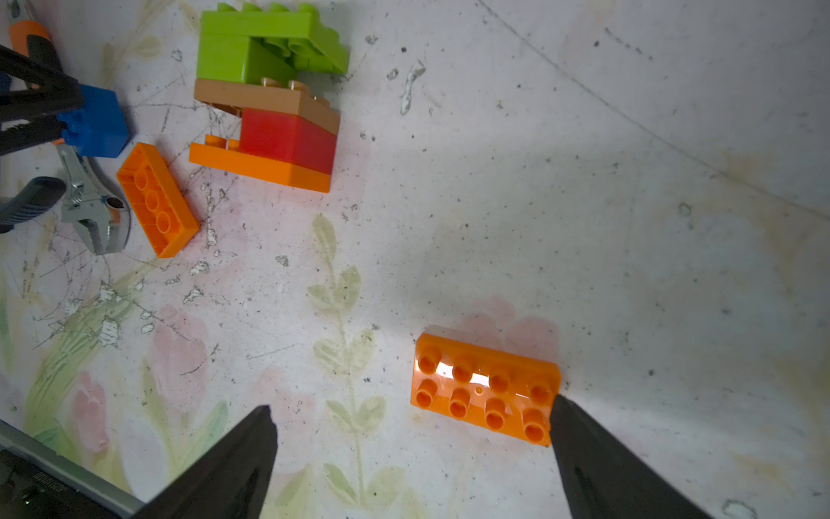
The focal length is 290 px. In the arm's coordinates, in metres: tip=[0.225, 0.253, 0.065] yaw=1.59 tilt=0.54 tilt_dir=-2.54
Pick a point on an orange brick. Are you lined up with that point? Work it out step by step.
Orange brick: at (497, 390)
Going straight down, the gripper lands at: (440, 370)
Gap right in the image ≈ 0.025 m
Gap up in the image ≈ -0.004 m
Image right, in the arm's axes = (cos(yaw), sin(yaw)) = (cos(1.59), sin(1.59)) = (-0.019, 1.000)
Image up, in the arm's axes = (-sin(yaw), cos(yaw)) = (-1.000, -0.019)
Move = gap right × image right + gap up × image up = 0.025 × (-0.019, 1.000) + (-0.004) × (-1.000, -0.019) = (0.004, 0.025) m
Goal = tip + move = (0.225, 0.253) + (0.004, 0.025) = (0.229, 0.278) m
Distance to move = √(0.004² + 0.025²) = 0.025 m
Lined up (within 0.02 m)? 0.025 ≥ 0.02, so no
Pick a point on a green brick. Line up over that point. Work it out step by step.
Green brick: at (234, 58)
Going straight down, the gripper lands at: (440, 370)
Gap right in the image ≈ -0.092 m
Gap up in the image ≈ 0.133 m
Image right, in the arm's axes = (cos(yaw), sin(yaw)) = (cos(1.59), sin(1.59)) = (-0.019, 1.000)
Image up, in the arm's axes = (-sin(yaw), cos(yaw)) = (-1.000, -0.019)
Move = gap right × image right + gap up × image up = -0.092 × (-0.019, 1.000) + 0.133 × (-1.000, -0.019) = (-0.131, -0.095) m
Goal = tip + move = (0.225, 0.253) + (-0.131, -0.095) = (0.094, 0.158) m
Distance to move = √((-0.131)² + (-0.095)²) = 0.162 m
Lined up before the move (within 0.02 m)? 0.162 ≥ 0.02, so no
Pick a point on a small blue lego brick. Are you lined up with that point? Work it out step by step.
Small blue lego brick: at (96, 134)
Going straight down, the gripper lands at: (440, 370)
Gap right in the image ≈ -0.230 m
Gap up in the image ≈ 0.119 m
Image right, in the arm's axes = (cos(yaw), sin(yaw)) = (cos(1.59), sin(1.59)) = (-0.019, 1.000)
Image up, in the arm's axes = (-sin(yaw), cos(yaw)) = (-1.000, -0.019)
Move = gap right × image right + gap up × image up = -0.230 × (-0.019, 1.000) + 0.119 × (-1.000, -0.019) = (-0.115, -0.232) m
Goal = tip + move = (0.225, 0.253) + (-0.115, -0.232) = (0.110, 0.021) m
Distance to move = √((-0.115)² + (-0.232)²) = 0.259 m
Lined up (within 0.02 m)? 0.259 ≥ 0.02, so no
